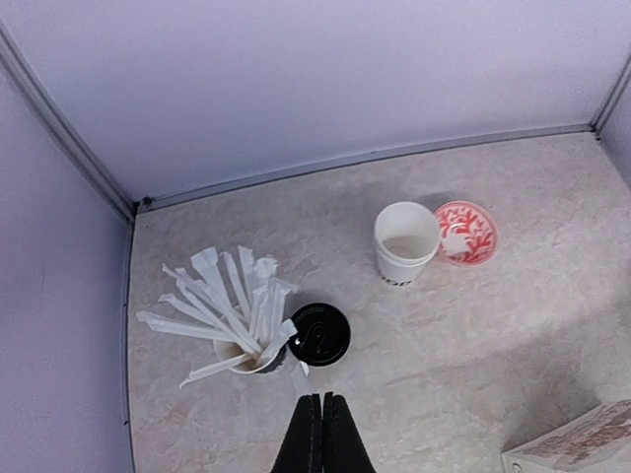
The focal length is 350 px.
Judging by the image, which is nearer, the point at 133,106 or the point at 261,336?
the point at 261,336

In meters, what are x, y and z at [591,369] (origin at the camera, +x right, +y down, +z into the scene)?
(0.456, 0.219, 0.423)

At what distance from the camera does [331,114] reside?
598mm

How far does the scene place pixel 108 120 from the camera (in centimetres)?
50.0

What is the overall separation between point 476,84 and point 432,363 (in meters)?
0.505

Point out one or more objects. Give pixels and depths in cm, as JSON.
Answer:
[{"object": "loose black lid", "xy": [318, 334], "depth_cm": 49.0}]

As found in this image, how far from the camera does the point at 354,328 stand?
512mm

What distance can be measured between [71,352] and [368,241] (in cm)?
51.9

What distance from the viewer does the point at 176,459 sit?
1.402 feet

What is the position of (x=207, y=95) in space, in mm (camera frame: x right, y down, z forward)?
(-175, -228, 510)

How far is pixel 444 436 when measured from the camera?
1.365ft

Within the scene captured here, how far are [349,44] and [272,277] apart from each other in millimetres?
373

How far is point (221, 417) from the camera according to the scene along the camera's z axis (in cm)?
45.9

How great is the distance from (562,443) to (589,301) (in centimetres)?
28.0

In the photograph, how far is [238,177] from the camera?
0.696 meters

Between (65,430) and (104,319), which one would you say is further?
(104,319)

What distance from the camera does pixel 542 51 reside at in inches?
19.98

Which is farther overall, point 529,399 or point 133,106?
point 133,106
